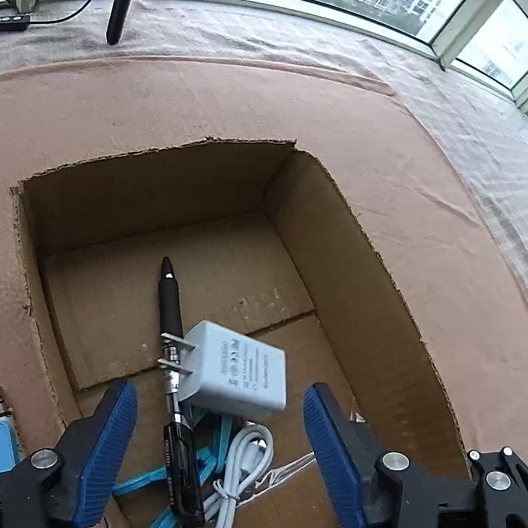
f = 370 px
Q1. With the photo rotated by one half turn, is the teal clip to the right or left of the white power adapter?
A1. right

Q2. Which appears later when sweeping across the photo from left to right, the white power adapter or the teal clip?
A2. the white power adapter

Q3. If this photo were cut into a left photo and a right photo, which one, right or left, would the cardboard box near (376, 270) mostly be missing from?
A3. left

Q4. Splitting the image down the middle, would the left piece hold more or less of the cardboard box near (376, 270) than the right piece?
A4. less

